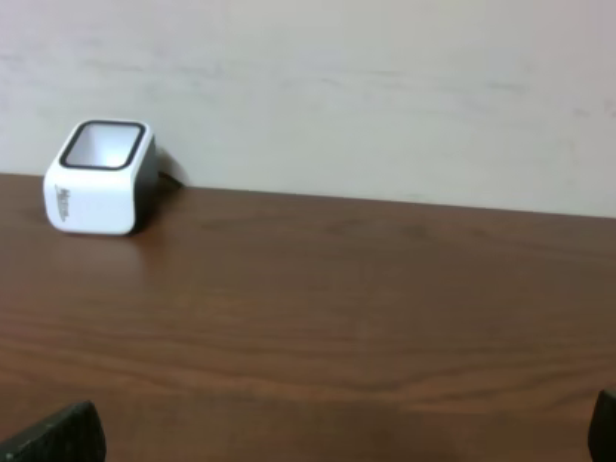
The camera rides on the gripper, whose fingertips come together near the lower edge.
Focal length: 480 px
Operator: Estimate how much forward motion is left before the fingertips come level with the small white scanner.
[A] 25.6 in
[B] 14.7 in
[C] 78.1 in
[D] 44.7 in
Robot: [B] 14.7 in
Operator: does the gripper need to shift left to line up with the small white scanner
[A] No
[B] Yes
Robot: [B] Yes
